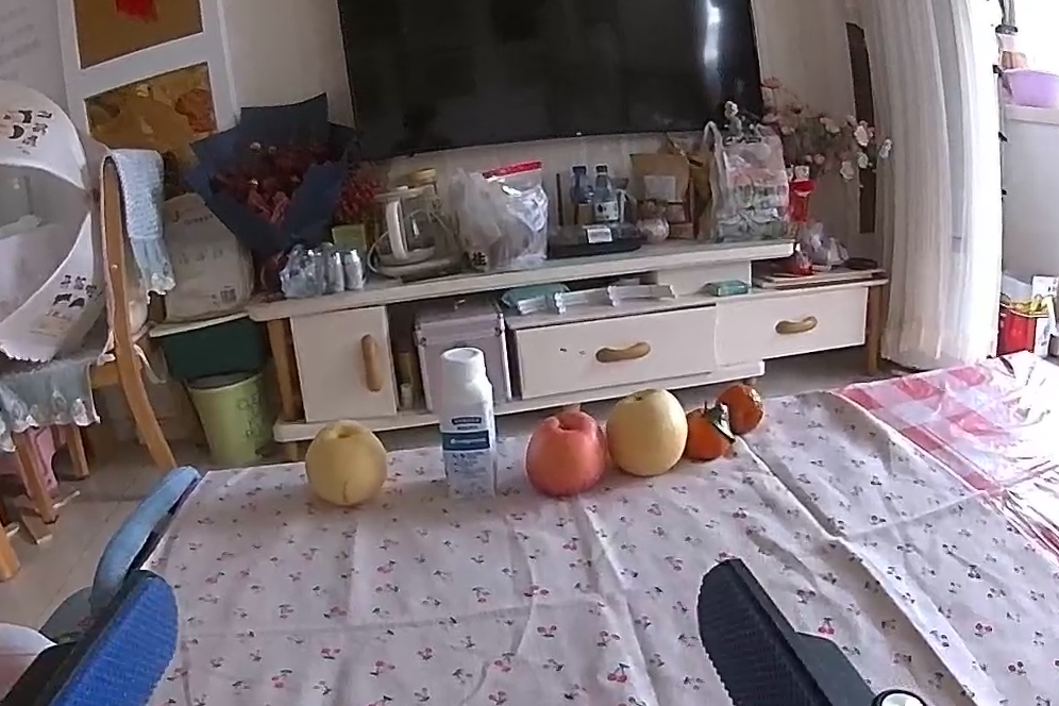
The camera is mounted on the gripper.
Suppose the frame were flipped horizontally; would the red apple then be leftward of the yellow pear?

yes

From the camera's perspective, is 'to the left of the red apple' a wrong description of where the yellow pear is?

no

